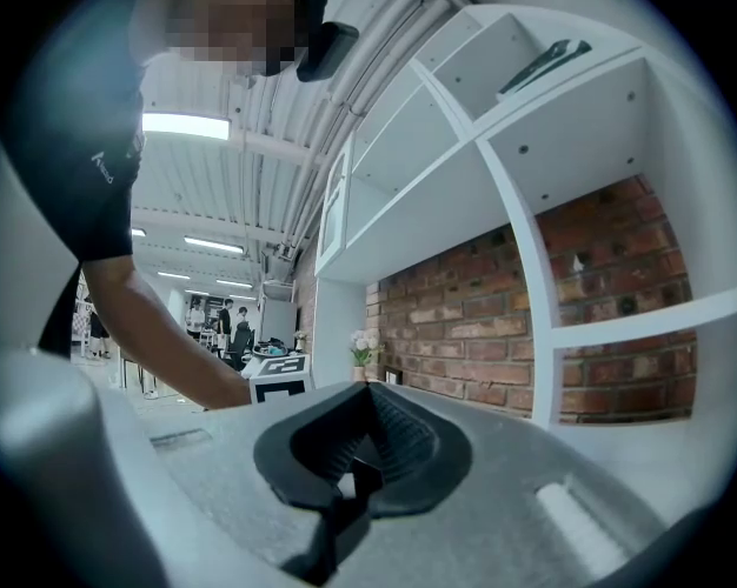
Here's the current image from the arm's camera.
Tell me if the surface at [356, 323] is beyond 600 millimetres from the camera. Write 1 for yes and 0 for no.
1
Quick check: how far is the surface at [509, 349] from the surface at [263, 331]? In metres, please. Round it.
3.30 metres
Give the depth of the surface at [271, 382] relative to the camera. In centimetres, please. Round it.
17 centimetres
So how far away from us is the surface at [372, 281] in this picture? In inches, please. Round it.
36 inches
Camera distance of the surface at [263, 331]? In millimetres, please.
2798 millimetres
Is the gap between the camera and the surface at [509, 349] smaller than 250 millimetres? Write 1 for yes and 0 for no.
0
